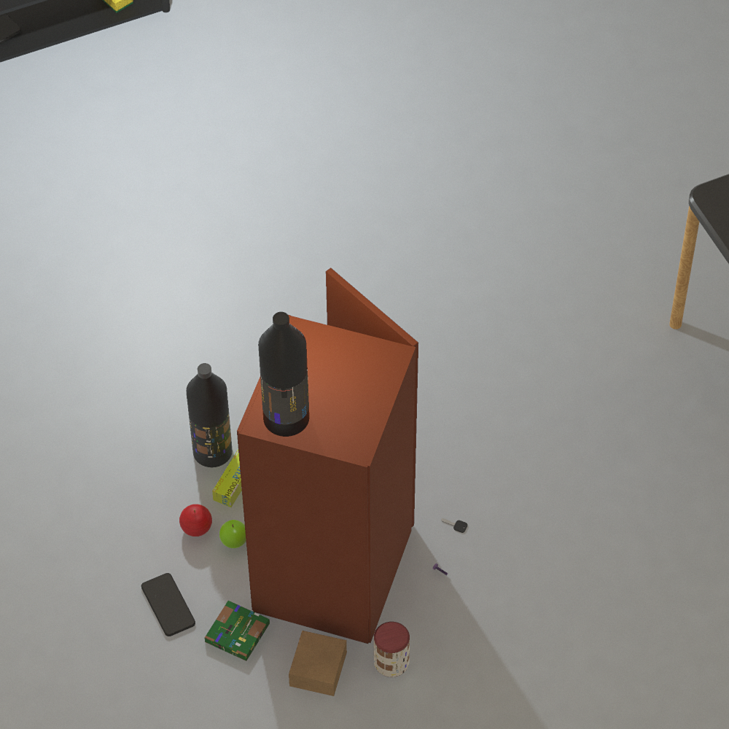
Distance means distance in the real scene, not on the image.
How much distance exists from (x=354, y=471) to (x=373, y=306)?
0.375m

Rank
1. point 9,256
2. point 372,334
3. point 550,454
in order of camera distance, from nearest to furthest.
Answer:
1. point 372,334
2. point 550,454
3. point 9,256

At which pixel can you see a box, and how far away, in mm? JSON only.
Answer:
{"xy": [237, 630], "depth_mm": 4913}

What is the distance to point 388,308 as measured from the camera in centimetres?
544.2

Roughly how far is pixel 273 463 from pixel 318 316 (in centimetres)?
100.7

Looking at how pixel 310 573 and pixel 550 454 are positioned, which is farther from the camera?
pixel 550 454

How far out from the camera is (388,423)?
14.640 ft

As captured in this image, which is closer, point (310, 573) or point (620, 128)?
point (310, 573)

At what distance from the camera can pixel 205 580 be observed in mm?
5010

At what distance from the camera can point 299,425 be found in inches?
173.44

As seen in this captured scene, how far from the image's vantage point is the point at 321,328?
14.995 feet

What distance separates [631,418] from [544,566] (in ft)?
1.456

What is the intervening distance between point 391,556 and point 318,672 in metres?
0.287

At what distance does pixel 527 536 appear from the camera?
5.073 metres

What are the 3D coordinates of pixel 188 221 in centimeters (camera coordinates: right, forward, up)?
(-42.1, 559.9, 34.1)

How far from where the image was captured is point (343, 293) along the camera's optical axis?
183.08 inches

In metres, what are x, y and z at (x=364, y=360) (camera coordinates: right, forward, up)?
(0.001, 4.524, 0.008)

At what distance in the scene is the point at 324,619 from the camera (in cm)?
489.2

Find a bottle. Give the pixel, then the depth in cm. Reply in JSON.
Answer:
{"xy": [283, 377], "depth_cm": 426.7}
